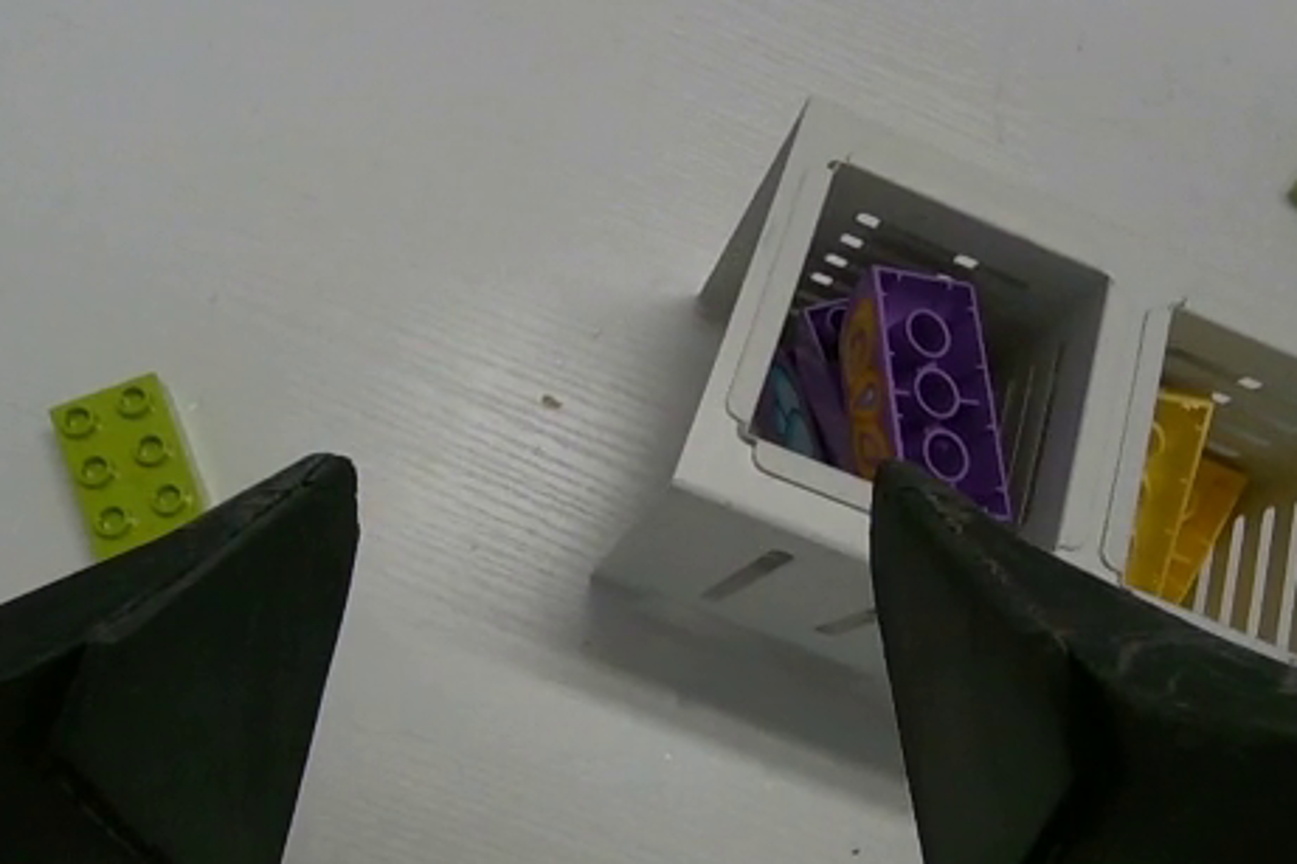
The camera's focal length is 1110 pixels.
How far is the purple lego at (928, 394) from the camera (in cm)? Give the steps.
True size ≈ 3.6 cm
Edges: (849, 405), (991, 387)
Size in pixels = sqrt((991 - 849)^2 + (405 - 387)^2) = 143 px
Distance = focal length * true size / size in pixels = 1110 * 3.6 / 143 = 27.9 cm
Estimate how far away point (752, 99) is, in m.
0.424
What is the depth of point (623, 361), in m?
0.380
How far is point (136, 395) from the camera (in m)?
0.330
